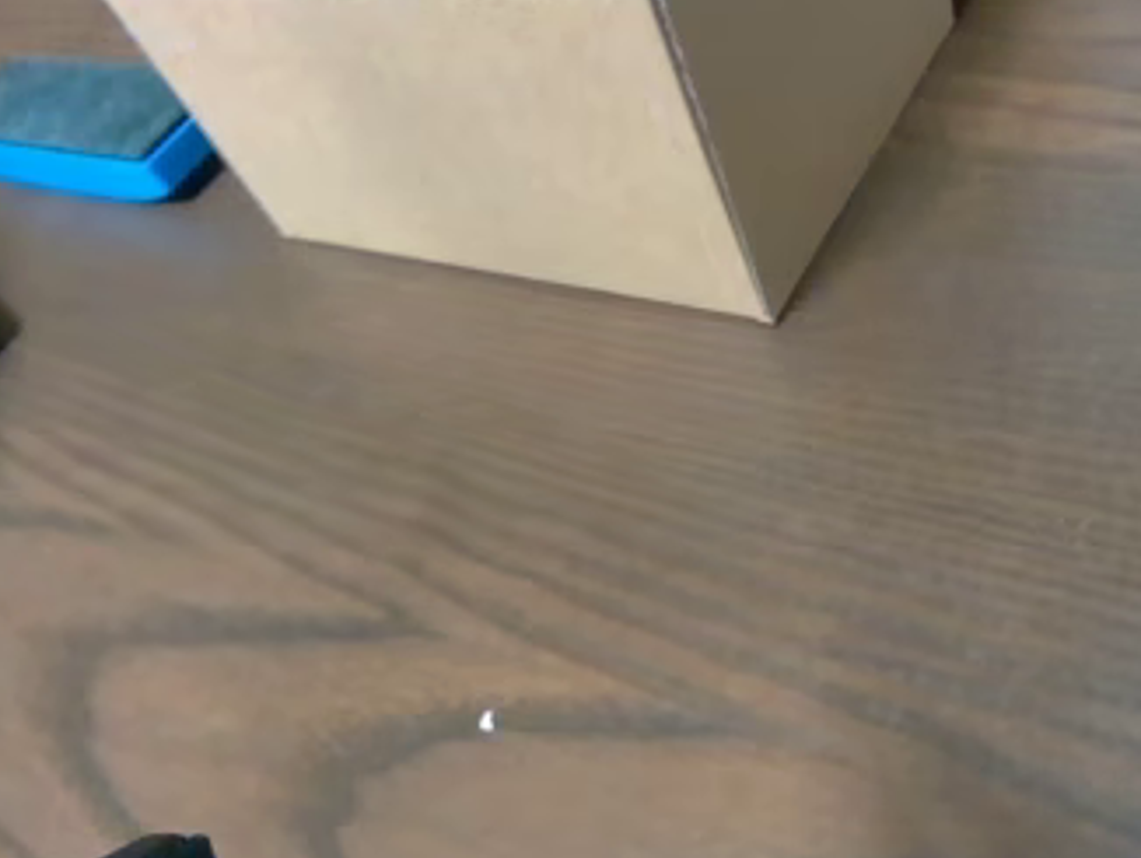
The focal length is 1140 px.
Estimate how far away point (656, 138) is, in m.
0.249
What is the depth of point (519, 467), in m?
0.292
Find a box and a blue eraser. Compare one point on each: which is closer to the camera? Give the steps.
Box: at (551, 78), depth ~ 24.6 cm
Blue eraser: at (75, 124), depth ~ 42.4 cm
Compare the depths: 24.6 < 42.4
Closer: box
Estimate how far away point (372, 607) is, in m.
0.278
